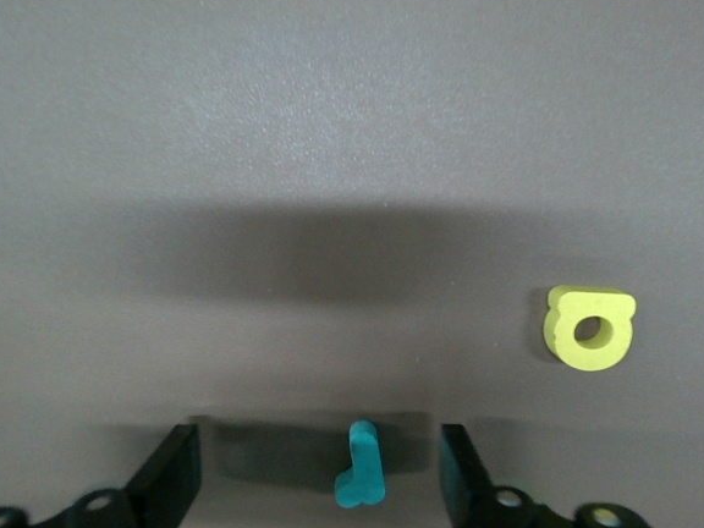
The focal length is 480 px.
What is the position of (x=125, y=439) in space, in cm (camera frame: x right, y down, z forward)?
(-7.5, 5.8, 15.5)

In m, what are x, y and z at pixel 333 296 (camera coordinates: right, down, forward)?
(-0.006, 0.010, 0.149)

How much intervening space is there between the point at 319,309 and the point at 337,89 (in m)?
0.067

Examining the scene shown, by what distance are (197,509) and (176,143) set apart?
0.396 feet

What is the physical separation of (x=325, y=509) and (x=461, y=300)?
8.5 centimetres

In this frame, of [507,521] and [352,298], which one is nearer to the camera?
[507,521]

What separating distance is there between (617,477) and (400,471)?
0.074m

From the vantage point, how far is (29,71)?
0.137 metres

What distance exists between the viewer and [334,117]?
0.460 feet

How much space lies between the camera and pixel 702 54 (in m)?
0.139

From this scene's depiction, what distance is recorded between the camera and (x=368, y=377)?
0.502 feet

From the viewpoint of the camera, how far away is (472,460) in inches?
5.01

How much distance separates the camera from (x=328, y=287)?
5.85 inches

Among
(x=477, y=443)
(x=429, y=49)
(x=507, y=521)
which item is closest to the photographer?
(x=507, y=521)

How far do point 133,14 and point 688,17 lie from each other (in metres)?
0.161

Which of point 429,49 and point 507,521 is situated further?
point 429,49

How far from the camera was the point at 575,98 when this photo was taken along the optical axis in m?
0.140

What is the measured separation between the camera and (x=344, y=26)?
0.136 m

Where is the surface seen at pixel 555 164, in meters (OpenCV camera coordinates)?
(0.062, -0.030, 0.143)

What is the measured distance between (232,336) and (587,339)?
0.374 feet

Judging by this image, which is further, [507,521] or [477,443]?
[477,443]

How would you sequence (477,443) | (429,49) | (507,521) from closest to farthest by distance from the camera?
(507,521), (429,49), (477,443)

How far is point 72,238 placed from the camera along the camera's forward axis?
14.5 cm
